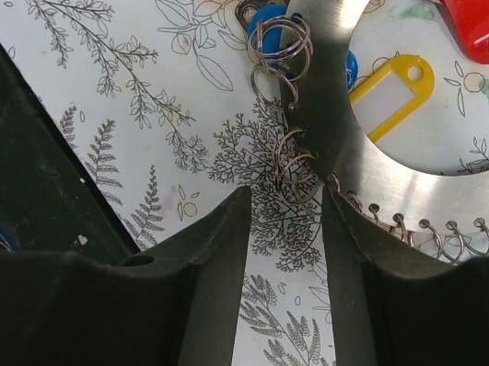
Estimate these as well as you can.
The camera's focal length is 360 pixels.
### Knock the blue key at pixel (271, 11) into the yellow tag at pixel (413, 74): which way does the yellow tag at pixel (413, 74) go on camera, left or right?
right

### Suppose a coordinate system puts the blue key at pixel (271, 11) at a higher x than the yellow tag at pixel (413, 74). Toward which image side, left or right, does x increase?
left

### If the screen darkens row by row starting at the top, which of the blue key at pixel (271, 11) or the yellow tag at pixel (413, 74) goes dark first?
the blue key

